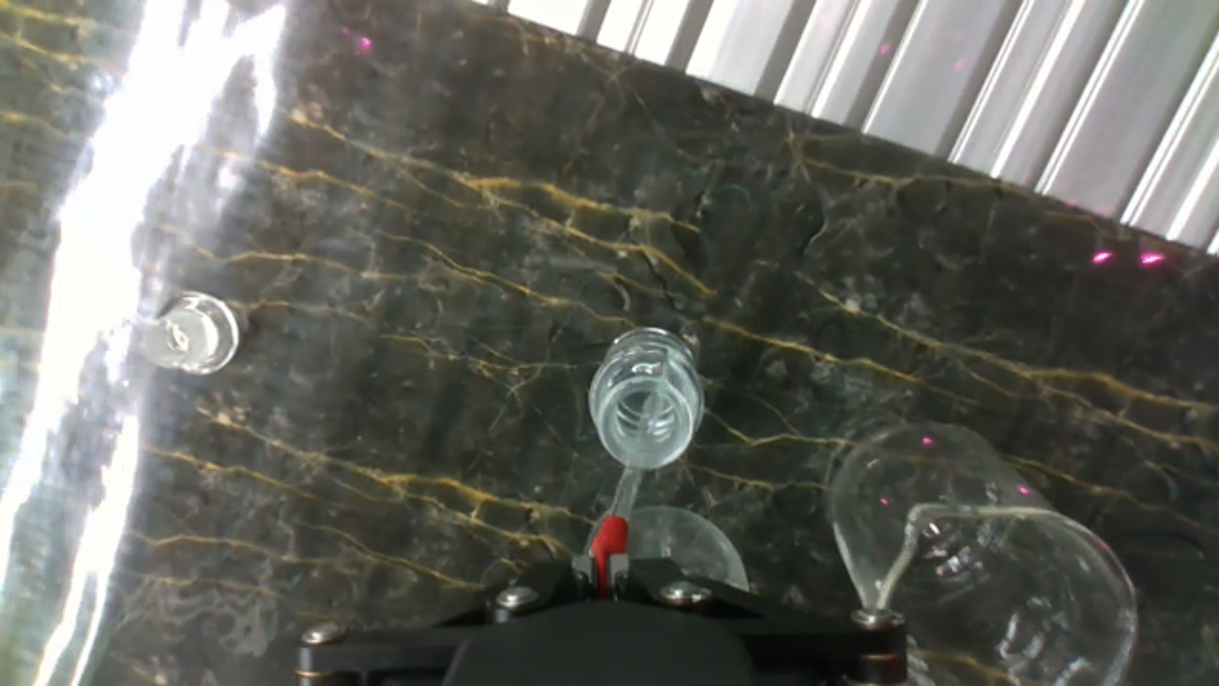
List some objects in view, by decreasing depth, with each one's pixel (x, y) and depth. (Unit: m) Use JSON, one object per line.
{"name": "clear glass bottle", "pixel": [199, 334], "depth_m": 0.387}
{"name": "clear glass beaker", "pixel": [989, 582], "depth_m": 0.376}
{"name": "silver corrugated metal panel", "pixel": [1111, 107], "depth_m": 0.353}
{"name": "clear glass bottle", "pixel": [646, 393], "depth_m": 0.316}

